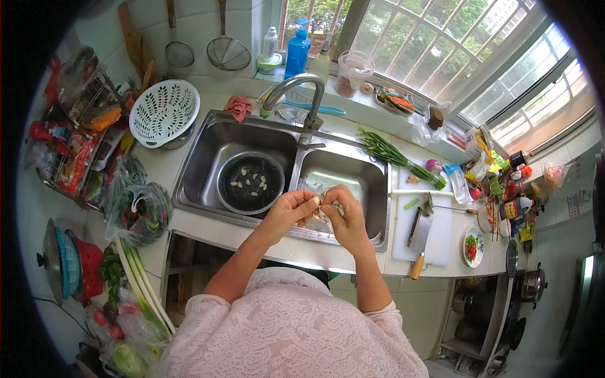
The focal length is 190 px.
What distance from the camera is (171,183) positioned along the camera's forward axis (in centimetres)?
55.7

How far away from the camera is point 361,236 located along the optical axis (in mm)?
322

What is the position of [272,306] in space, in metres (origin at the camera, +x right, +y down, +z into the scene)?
(-0.065, 0.172, 0.270)

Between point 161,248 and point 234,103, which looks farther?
point 234,103

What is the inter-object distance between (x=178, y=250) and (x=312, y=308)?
2.506ft

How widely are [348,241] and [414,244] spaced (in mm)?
454

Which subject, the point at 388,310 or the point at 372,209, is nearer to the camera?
the point at 388,310

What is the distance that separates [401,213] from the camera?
2.226 ft

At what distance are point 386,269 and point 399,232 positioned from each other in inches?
5.72

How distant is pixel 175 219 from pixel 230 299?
388 millimetres

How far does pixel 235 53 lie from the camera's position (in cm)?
45.1

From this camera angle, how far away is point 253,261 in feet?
1.098

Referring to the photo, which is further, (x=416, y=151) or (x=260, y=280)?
(x=416, y=151)

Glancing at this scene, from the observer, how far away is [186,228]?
532 millimetres

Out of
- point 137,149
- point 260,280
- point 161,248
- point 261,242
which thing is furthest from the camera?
point 137,149

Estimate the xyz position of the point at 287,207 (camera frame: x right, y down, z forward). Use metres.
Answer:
(-0.045, 0.014, 0.339)

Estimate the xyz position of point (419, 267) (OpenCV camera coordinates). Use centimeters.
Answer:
(39.2, 25.2, 60.4)

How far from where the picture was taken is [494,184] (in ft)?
2.540

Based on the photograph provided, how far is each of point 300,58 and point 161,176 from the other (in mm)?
651

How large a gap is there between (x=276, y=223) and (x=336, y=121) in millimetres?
590

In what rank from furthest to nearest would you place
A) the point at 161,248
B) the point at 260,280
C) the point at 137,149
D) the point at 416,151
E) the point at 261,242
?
1. the point at 416,151
2. the point at 137,149
3. the point at 161,248
4. the point at 260,280
5. the point at 261,242

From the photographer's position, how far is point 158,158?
1.848 feet

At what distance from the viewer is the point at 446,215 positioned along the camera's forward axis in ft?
2.309
